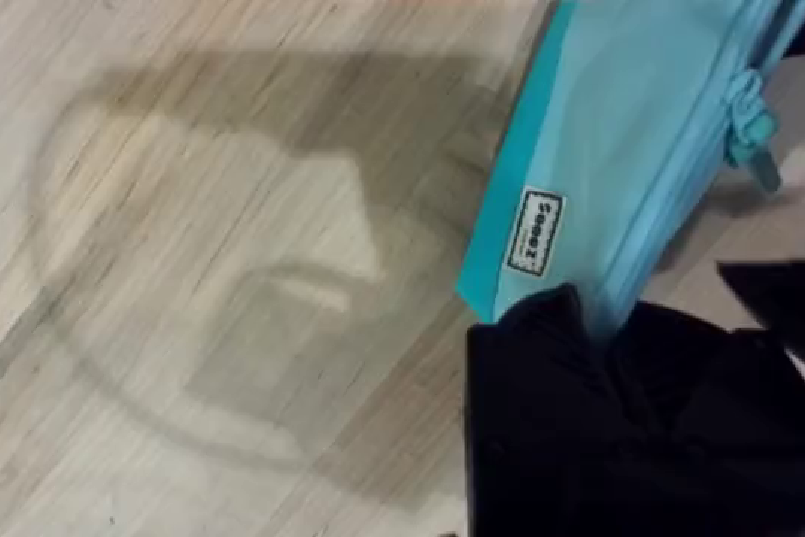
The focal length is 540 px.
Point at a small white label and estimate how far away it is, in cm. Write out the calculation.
Position in the image: (541, 203)
Edges: (524, 271), (546, 191)
Size in pixels = √((546 − 524)² + (271 − 191)²) = 83 px
Real size ≈ 3.4 cm
Distance from the camera = focal length × real size / size in pixels = 540 × 3.4 / 83 = 22.1 cm
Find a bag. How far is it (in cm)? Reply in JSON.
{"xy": [641, 105], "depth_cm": 17.9}
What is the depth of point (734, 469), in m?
0.11
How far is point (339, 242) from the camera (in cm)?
24.1
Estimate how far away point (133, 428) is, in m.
0.24
